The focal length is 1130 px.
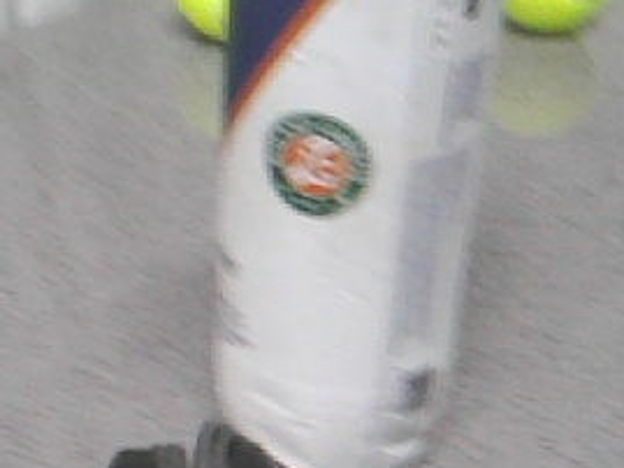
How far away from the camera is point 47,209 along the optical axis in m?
0.487

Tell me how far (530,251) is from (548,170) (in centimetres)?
6.9

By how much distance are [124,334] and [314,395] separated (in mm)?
113

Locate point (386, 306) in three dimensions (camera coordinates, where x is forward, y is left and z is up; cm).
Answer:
(31.0, -2.0, -2.0)

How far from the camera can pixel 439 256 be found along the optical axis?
311 mm

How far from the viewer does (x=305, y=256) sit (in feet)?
0.987

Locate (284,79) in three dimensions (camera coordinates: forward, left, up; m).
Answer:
(0.279, 0.007, 0.038)

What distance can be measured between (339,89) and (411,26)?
0.022 metres

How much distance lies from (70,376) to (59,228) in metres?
0.100

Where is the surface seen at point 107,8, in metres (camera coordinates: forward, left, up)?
(0.679, 0.123, 0.136)

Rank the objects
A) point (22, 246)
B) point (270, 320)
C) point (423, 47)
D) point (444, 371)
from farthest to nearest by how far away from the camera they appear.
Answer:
point (22, 246) → point (444, 371) → point (270, 320) → point (423, 47)

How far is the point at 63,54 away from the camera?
24.48 inches

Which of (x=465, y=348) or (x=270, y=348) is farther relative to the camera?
(x=465, y=348)

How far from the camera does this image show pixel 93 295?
43.5 cm

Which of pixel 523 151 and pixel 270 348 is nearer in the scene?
pixel 270 348

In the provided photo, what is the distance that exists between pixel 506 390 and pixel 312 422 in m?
0.091

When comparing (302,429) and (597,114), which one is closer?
(302,429)

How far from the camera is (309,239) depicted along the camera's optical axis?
29.8 cm

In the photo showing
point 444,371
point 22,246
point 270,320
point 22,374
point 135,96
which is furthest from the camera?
point 135,96

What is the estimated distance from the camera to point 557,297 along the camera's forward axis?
44.5 cm

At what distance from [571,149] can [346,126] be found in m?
0.288

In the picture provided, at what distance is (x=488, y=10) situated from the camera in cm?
28.0

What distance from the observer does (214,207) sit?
1.617 feet
